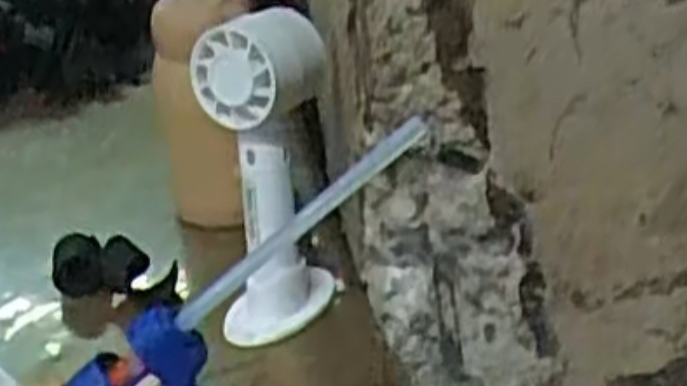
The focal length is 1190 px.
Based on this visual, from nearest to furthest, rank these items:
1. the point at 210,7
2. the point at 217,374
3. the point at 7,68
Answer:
the point at 217,374 < the point at 210,7 < the point at 7,68

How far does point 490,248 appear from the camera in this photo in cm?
55.6

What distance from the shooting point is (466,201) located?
1.794ft

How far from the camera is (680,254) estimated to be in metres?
0.560

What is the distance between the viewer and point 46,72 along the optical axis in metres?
1.058

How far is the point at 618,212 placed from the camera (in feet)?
1.787

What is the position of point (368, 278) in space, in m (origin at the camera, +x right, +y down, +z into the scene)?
(0.014, 0.047, 0.656)

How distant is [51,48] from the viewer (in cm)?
104.5

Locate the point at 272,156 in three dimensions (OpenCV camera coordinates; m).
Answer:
(-0.036, -0.019, 0.600)

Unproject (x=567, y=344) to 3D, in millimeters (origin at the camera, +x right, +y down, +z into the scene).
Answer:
(106, 72, 574)

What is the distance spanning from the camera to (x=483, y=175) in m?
0.531

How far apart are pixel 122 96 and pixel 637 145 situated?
1.801ft

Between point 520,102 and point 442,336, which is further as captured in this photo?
point 442,336

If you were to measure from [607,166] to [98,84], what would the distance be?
55.9 cm

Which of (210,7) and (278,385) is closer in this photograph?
(278,385)

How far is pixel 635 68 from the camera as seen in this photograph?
0.514 m

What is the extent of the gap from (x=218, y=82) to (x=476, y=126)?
13.7 cm

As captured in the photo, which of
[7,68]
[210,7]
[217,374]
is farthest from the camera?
[7,68]

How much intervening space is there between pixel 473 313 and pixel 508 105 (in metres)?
0.127

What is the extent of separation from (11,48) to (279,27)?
52.8cm

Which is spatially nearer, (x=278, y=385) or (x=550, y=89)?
(x=550, y=89)

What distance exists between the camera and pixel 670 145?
0.534m

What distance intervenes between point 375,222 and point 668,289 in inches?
5.84
